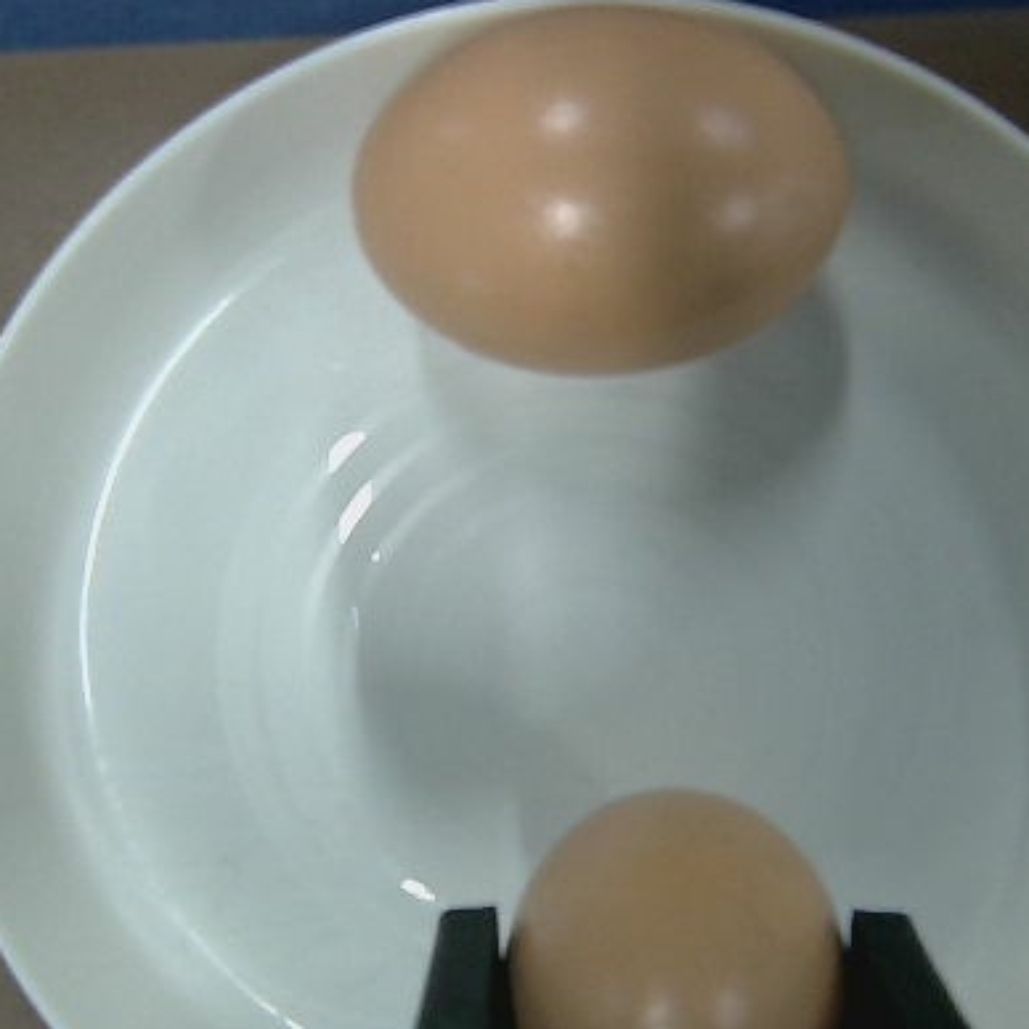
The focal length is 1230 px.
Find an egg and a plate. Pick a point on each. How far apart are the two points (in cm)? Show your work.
Egg: pixel (672, 956), depth: about 12.9 cm
Plate: pixel (314, 600), depth: about 18.1 cm
Offset in the image plane: about 6.0 cm
Depth offset = 18.1 - 12.9 = 5.2 cm
Straight-line distance = sqrt(offset in the image plane^2 + depth offset^2) = sqrt(6.0^2 + 5.2^2) = 7.9 cm
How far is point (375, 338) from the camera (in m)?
0.172
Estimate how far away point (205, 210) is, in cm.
16.3
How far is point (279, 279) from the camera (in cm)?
16.9
